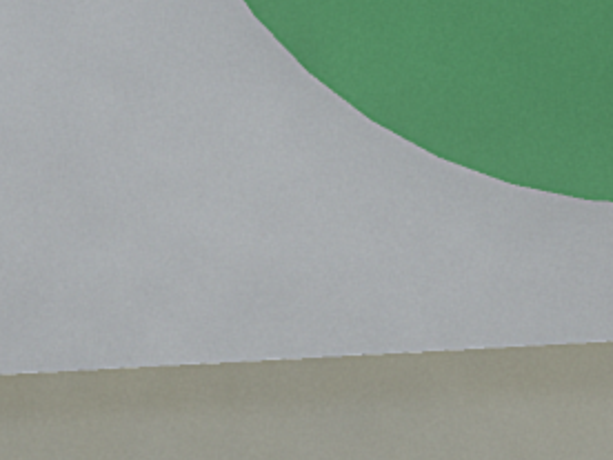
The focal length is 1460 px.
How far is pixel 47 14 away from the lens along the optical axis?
0.406 metres

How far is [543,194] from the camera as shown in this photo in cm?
41.0

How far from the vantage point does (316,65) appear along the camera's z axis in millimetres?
375

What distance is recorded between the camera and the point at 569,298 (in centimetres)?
43.0

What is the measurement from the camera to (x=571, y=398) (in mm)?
906

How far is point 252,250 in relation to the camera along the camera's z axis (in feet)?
1.446

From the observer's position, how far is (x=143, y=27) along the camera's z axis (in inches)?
15.85
